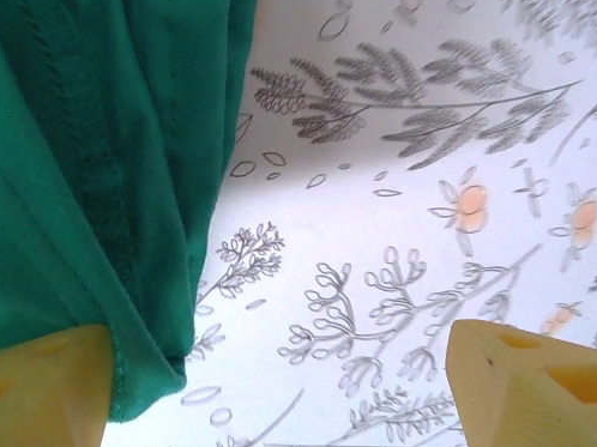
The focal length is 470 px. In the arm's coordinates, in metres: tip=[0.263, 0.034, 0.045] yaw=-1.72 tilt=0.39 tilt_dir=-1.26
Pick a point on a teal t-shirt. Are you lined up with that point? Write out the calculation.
Teal t-shirt: pixel (72, 16)
Going straight down, the gripper lands at: (234, 266)
Gap right in the image ≈ -0.033 m
Gap up in the image ≈ 0.064 m
Image right, in the arm's axes = (cos(yaw), sin(yaw)) = (cos(-1.72), sin(-1.72)) = (-0.149, -0.989)
Image up, in the arm's axes = (-sin(yaw), cos(yaw)) = (0.989, -0.149)
Move = gap right × image right + gap up × image up = -0.033 × (-0.149, -0.989) + 0.064 × (0.989, -0.149) = (0.068, 0.023) m
Goal = tip + move = (0.263, 0.034) + (0.068, 0.023) = (0.331, 0.057) m
Length of the move = √(0.068² + 0.023²) = 0.072 m
Lined up (within 0.02 m)? 0.072 ≥ 0.02, so no
